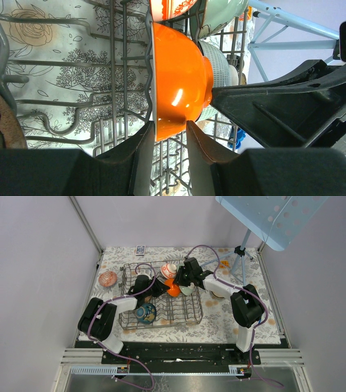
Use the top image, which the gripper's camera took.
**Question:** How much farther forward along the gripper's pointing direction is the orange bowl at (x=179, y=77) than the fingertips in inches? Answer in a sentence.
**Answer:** Ignoring sideways offset, the orange bowl at (x=179, y=77) is ahead of the fingertips along the approach axis by 0.9 inches.

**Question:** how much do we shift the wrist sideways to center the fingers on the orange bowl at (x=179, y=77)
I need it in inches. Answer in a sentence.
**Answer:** The lateral offset of the orange bowl at (x=179, y=77) from the gripper fingertips is 0.3 inches to the right.

